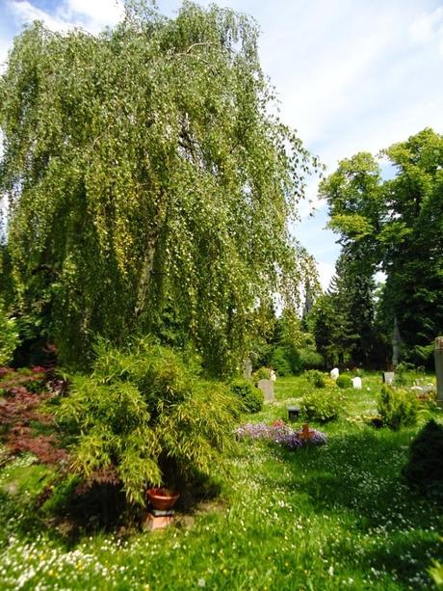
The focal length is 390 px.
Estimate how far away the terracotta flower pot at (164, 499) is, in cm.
420.3
